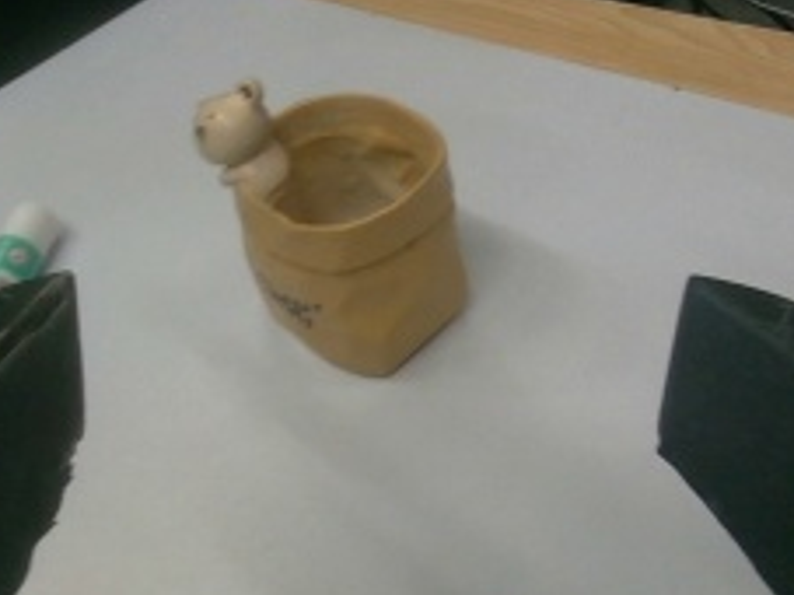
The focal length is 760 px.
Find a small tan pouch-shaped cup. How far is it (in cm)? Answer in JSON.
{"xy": [351, 232], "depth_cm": 23.2}
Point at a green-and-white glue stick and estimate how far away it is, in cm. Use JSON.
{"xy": [15, 253], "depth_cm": 35.9}
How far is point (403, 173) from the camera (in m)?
0.28
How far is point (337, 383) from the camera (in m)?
0.29
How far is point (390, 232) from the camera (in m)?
0.24
